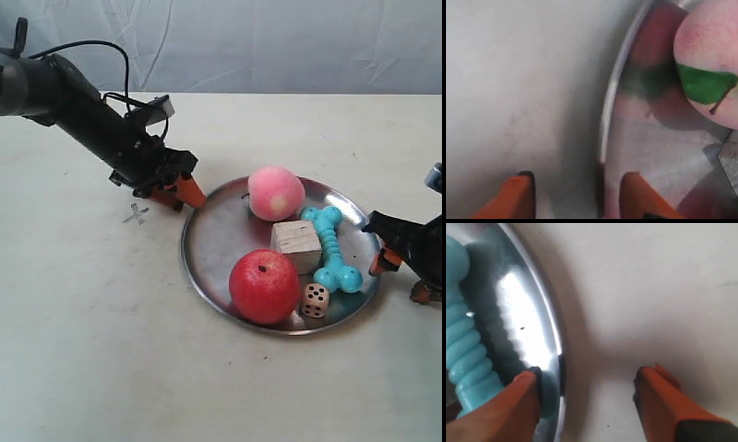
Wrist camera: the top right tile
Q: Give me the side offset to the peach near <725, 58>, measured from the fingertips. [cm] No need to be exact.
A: 6 centimetres right
